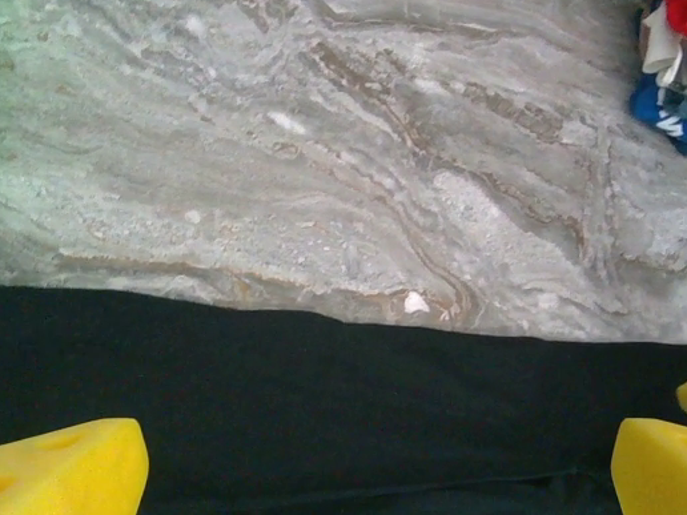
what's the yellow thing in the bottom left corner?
a gripper finger
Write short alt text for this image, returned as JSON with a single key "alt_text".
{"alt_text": "Wrist camera view of a grey-brown marbled surface with dark fabric across the lower part of the frame and yellow gripper fingers at the bottom corners"}
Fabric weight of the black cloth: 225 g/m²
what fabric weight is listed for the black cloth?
The black cloth's fabric weight is listed as 225 g/m².
If you stretched a string from the surface at (x=463, y=309) straight to the surface at (x=471, y=391), how long would it be, in cm? Format: JSON
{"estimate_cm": 6.8}
Give me the depth of the point at (x=338, y=426). (Unit: cm) Format: JSON
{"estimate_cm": 35.2}
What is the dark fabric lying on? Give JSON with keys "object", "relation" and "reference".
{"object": "dark fabric", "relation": "on", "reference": "marbled grey-brown surface"}
